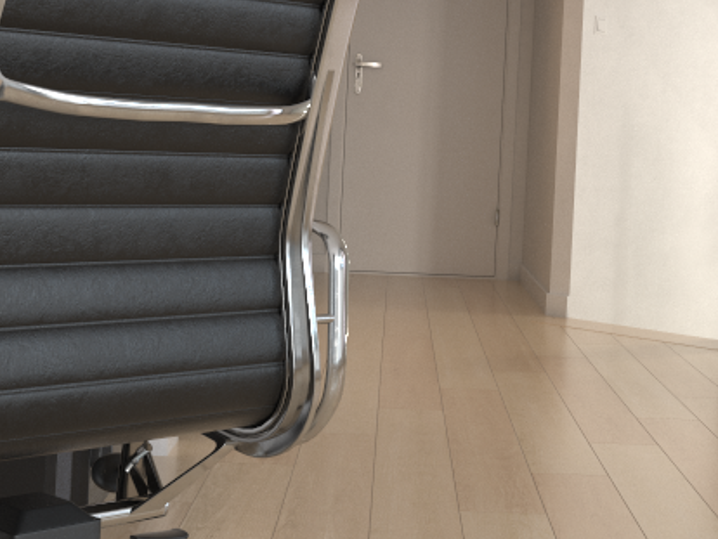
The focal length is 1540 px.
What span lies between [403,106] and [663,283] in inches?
72.2

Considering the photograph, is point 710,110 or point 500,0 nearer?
point 710,110

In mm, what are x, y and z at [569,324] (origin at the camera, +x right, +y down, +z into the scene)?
(870, 229, 6343)

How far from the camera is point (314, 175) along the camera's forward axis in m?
1.72

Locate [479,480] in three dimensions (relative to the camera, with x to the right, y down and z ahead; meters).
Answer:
(0.27, 0.47, 3.48)

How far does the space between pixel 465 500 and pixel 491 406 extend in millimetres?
1129

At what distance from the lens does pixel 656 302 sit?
7035mm

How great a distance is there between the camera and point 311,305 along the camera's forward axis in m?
1.74

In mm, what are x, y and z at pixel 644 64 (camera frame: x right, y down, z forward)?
(1283, -918, 6804)

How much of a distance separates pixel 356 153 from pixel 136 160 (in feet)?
21.6

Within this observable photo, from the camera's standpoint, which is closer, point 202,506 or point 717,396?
point 202,506

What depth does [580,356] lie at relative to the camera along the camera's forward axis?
5466 mm

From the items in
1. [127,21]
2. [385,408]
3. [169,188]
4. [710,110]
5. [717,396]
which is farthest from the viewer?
[710,110]

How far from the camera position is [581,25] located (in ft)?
21.2

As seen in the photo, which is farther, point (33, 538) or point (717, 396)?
point (717, 396)

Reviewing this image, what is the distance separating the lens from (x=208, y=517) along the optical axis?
3096 millimetres

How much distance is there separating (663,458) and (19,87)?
2664 millimetres

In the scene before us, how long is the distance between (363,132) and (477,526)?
520 cm

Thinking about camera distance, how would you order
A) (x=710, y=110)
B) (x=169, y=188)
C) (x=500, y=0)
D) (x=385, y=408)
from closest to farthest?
(x=169, y=188), (x=385, y=408), (x=710, y=110), (x=500, y=0)

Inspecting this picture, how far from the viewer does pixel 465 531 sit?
3045mm

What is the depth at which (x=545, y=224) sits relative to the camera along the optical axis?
6.97 metres

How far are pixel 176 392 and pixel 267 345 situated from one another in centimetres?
13

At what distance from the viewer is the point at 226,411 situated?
172 centimetres
